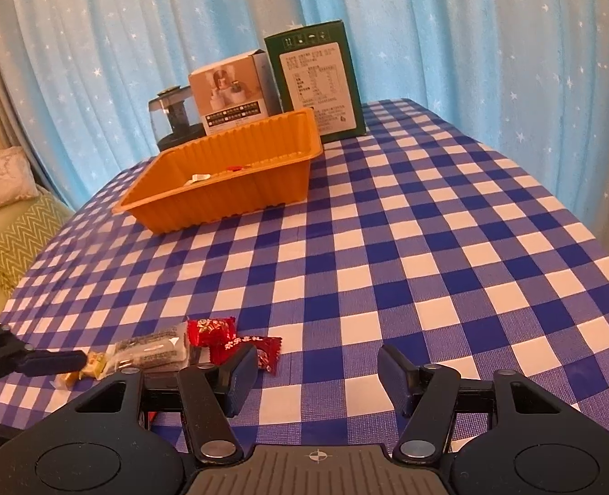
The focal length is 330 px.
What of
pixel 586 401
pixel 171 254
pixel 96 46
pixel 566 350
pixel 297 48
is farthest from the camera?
pixel 96 46

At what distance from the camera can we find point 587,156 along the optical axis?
2.305 ft

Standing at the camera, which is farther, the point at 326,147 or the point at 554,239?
the point at 326,147

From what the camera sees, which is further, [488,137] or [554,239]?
[488,137]

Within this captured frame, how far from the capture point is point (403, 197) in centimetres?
36.6

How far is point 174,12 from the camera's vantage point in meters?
0.75

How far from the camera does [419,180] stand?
0.39 meters

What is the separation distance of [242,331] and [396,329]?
4.71 inches

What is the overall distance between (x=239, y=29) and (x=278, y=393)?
95.9 centimetres

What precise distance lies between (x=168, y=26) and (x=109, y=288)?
825 millimetres

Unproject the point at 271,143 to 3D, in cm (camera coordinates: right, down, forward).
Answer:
(-5.4, -16.9, 53.3)

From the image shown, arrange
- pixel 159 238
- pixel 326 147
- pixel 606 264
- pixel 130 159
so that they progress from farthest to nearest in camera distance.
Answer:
pixel 130 159
pixel 326 147
pixel 159 238
pixel 606 264

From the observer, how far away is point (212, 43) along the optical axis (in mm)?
811

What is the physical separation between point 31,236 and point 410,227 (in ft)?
4.54

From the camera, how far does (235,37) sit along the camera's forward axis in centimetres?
83.0

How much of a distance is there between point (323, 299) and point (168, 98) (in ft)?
1.98

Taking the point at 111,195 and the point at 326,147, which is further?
the point at 111,195

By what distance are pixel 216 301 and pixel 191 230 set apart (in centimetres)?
15.5

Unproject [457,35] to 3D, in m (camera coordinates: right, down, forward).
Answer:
(0.362, -0.524, 0.651)

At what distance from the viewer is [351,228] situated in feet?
1.12

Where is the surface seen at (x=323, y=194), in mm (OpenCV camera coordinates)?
(23, -65, 416)

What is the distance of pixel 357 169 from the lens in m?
0.45

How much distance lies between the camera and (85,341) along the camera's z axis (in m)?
0.30
